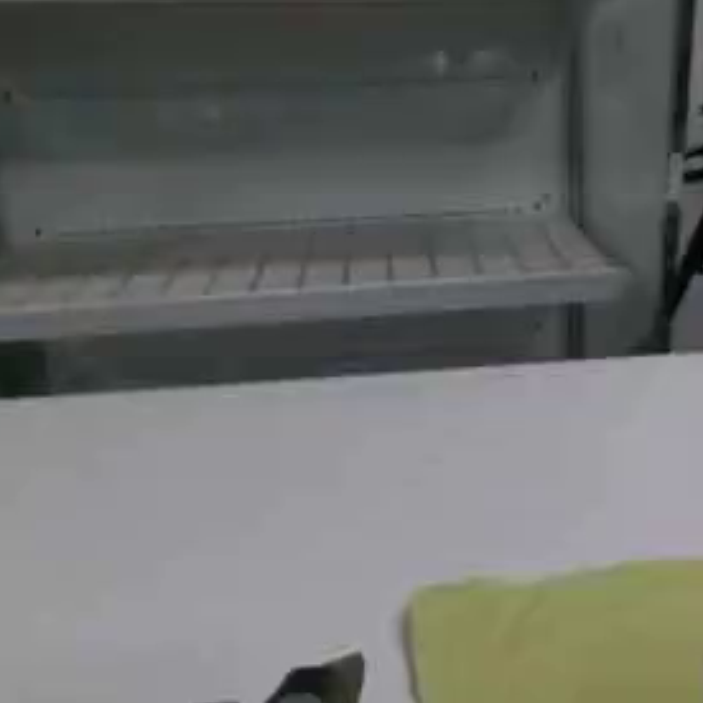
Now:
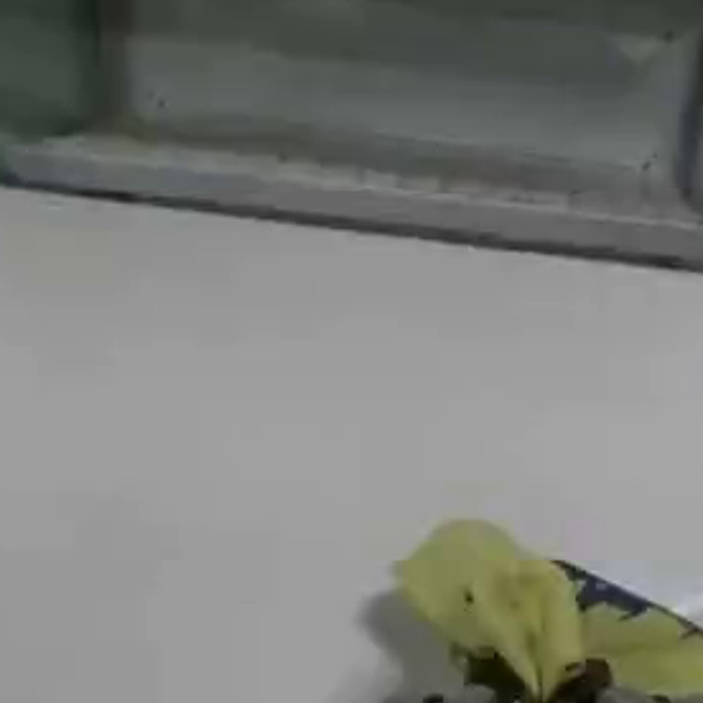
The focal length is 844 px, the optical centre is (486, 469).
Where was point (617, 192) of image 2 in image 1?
[515, 242]
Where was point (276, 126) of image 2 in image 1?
[162, 231]
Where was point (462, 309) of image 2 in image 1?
[411, 459]
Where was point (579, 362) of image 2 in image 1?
[540, 503]
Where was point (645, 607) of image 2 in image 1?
out of view
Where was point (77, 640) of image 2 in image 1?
out of view
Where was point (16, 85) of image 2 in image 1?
out of view
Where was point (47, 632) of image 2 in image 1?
out of view
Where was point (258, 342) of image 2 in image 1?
[222, 555]
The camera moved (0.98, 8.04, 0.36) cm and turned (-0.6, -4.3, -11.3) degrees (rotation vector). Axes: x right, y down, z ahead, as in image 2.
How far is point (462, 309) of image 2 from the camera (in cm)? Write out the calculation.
Match in image 1: (411, 459)
Lens distortion: small
With the camera's turn undone = (411, 459) rotated by (0.6, 4.3, 11.3) degrees = (478, 442)
Parallax in y = 442 - 309 = 133 px
Pixels from centre = 442 - 469 = -27 px
Depth = (focal length * move down - pixels from centre * move ahead) / parallax = (844 * 8.04 - (-27) * 0.36) / 133 = (6785.76 - (-9.72)) / 133 = 6795.48 / 133 = 51.1 cm
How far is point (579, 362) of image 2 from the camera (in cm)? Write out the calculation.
Match in image 1: (540, 503)
Lens distortion: small
With the camera's turn undone = (540, 503) rotated by (0.6, 4.3, 11.3) degrees = (597, 511)
Parallax in y = 511 - 362 = 149 px
Pixels from centre = 511 - 469 = 42 px
Depth = (focal length * move down - pixels from centre * move ahead) / parallax = (844 * 8.04 - 42 * 0.36) / 149 = (6785.76 - 15.12) / 149 = 6770.64 / 149 = 45.4 cm
